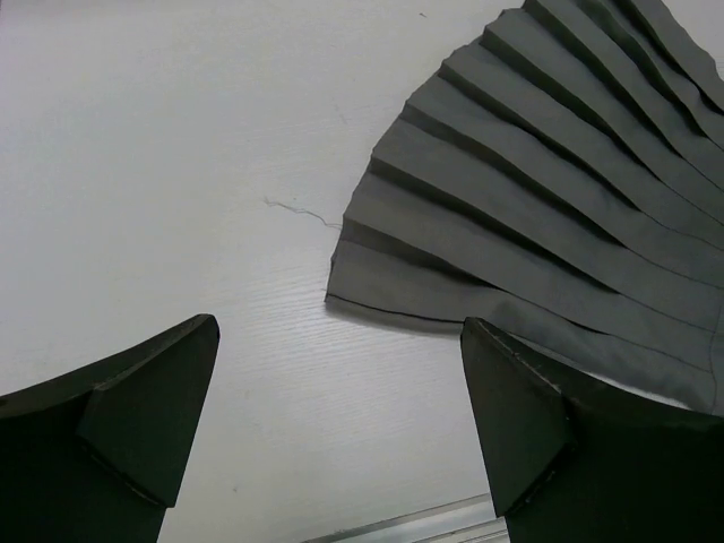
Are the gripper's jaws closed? No, they're open.
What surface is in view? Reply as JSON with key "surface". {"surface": "smooth white tabletop"}
Measure the surface at <388, 286> to the clothing @ <542, 192>, straight line. Round it. 19 cm
Between the surface at <445, 509> and the surface at <172, 388>, what's the distance? Round it. 29 cm
What's the distance to the surface at <303, 471> from the camera position? Round it. 34 cm
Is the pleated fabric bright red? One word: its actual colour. Grey
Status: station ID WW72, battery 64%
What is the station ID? It's WW72.
What's the depth to the clothing @ <542, 192>? Round it. 44 cm
